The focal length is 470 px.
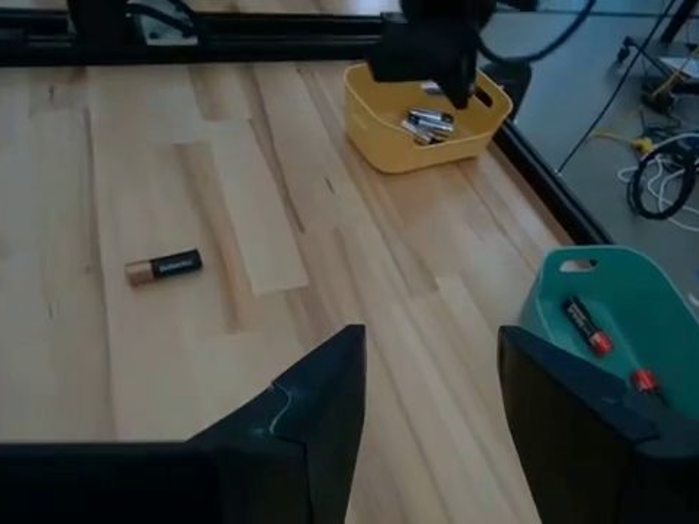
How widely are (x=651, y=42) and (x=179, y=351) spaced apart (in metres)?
3.390

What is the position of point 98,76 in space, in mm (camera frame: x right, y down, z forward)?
(-242, -180, 475)

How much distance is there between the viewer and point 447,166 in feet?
1.543

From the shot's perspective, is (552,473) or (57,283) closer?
(552,473)

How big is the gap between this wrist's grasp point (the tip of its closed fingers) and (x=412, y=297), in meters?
0.255

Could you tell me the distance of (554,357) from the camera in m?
0.083

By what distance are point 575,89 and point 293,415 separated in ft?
9.257

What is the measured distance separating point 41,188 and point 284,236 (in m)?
0.187

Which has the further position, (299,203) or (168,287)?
(299,203)

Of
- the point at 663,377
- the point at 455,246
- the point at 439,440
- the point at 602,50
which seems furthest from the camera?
the point at 602,50

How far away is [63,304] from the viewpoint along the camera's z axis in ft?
1.041

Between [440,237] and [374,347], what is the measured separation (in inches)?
4.95

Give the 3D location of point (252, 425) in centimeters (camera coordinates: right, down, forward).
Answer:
(-1.3, 2.1, 6.3)

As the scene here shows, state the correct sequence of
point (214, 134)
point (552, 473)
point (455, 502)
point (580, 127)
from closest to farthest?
point (552, 473) → point (455, 502) → point (214, 134) → point (580, 127)

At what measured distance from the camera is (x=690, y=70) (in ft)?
8.085

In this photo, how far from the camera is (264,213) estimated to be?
394 millimetres

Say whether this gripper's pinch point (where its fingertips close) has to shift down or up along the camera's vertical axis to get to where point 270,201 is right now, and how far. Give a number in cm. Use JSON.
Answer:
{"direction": "up", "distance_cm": 7.0}

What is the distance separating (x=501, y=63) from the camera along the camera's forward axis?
1.746ft

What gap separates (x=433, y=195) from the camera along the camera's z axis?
1.438 ft

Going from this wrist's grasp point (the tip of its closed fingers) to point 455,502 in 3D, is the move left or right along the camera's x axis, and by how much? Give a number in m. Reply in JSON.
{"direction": "right", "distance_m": 0.043}

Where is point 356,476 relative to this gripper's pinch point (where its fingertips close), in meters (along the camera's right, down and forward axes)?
(-0.014, 0.105, 0.165)

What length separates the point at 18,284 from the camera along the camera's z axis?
1.058 feet

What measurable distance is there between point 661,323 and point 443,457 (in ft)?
0.624

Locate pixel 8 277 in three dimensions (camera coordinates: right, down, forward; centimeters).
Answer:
(-22.3, 1.0, 32.5)

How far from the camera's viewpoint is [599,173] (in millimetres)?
1978

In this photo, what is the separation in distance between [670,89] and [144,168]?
285.3 centimetres
